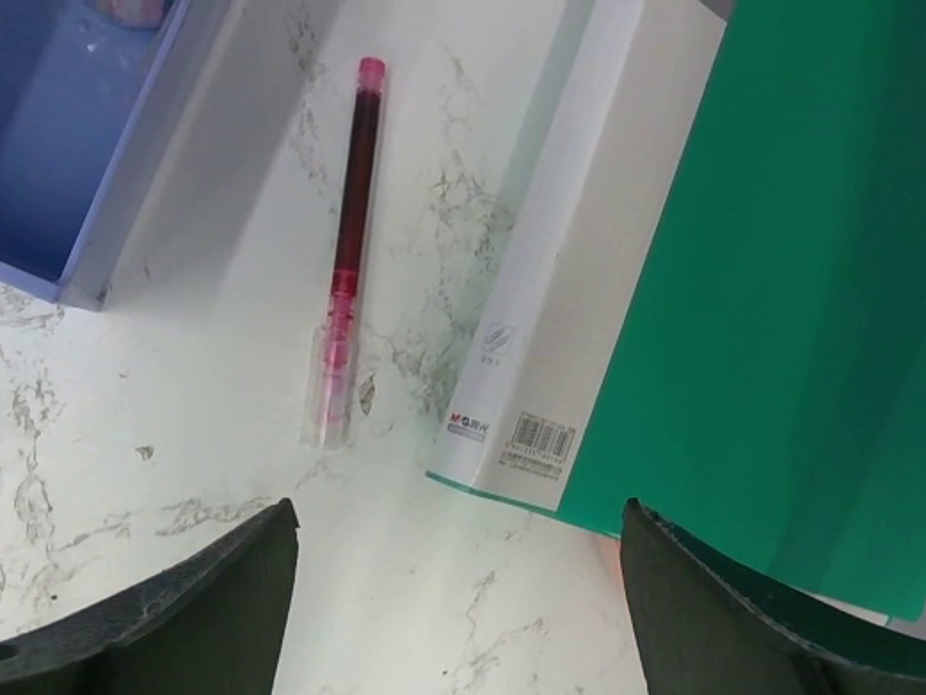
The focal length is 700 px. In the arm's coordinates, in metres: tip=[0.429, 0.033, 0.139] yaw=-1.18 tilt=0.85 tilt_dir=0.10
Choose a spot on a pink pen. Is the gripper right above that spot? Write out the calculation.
Pink pen: at (333, 359)
Going straight down, the gripper lands at: (358, 463)
Offset right in the picture ≈ -0.010 m
Offset up in the picture ≈ 0.040 m
Picture right, in the arm's axes = (cos(yaw), sin(yaw)) = (cos(-1.18), sin(-1.18)) = (0.381, -0.925)
Picture up, in the arm's axes = (-sin(yaw), cos(yaw)) = (0.925, 0.381)
Move = offset right × picture right + offset up × picture up = -0.010 × (0.381, -0.925) + 0.040 × (0.925, 0.381) = (0.033, 0.024) m
Goal = tip + move = (0.429, 0.033) + (0.033, 0.024) = (0.462, 0.057) m
Length of the move = √(0.033² + 0.024²) = 0.041 m
Lined up (within 0.02 m)? 0.041 ≥ 0.02, so no
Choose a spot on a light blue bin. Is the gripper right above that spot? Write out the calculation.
Light blue bin: at (39, 107)
Going straight down, the gripper lands at: (358, 463)
Offset right in the picture ≈ -0.102 m
Offset up in the picture ≈ 0.119 m
Picture right, in the arm's axes = (cos(yaw), sin(yaw)) = (cos(-1.18), sin(-1.18)) = (0.381, -0.925)
Picture up, in the arm's axes = (-sin(yaw), cos(yaw)) = (0.925, 0.381)
Move = offset right × picture right + offset up × picture up = -0.102 × (0.381, -0.925) + 0.119 × (0.925, 0.381) = (0.071, 0.140) m
Goal = tip + move = (0.429, 0.033) + (0.071, 0.140) = (0.500, 0.173) m
Length of the move = √(0.071² + 0.140²) = 0.157 m
Lined up (within 0.02 m)? 0.157 ≥ 0.02, so no
